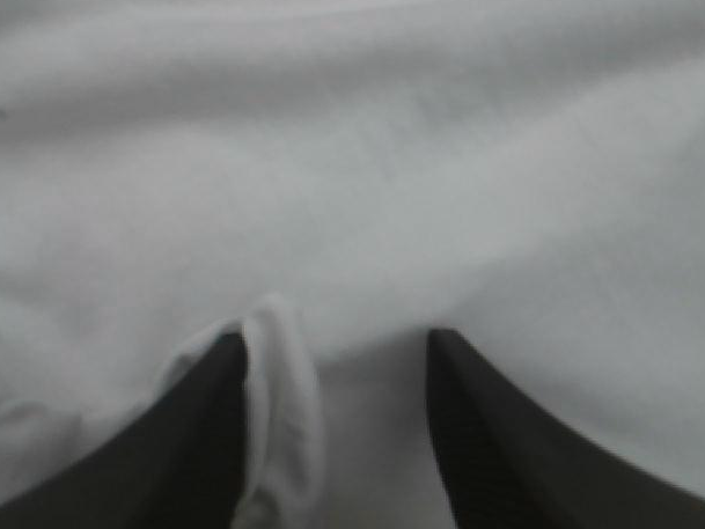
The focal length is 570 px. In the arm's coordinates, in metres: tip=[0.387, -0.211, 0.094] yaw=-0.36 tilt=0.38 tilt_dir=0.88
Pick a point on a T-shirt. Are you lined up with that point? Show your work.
T-shirt: pixel (374, 147)
Spot straight below the gripper: (333, 357)
Error right in the image ≈ 0.010 m
Error up in the image ≈ 0.049 m
Image right, in the arm's axes = (cos(yaw), sin(yaw)) = (cos(-0.36), sin(-0.36)) = (0.936, -0.352)
Image up, in the arm's axes = (-sin(yaw), cos(yaw)) = (0.352, 0.936)
Move = error right × image right + error up × image up = 0.010 × (0.936, -0.352) + 0.049 × (0.352, 0.936) = (0.027, 0.042) m
Goal = tip + move = (0.387, -0.211) + (0.027, 0.042) = (0.414, -0.169) m
Length of the move = √(0.027² + 0.042²) = 0.050 m
Lined up (within 0.02 m)? 0.050 ≥ 0.02, so no
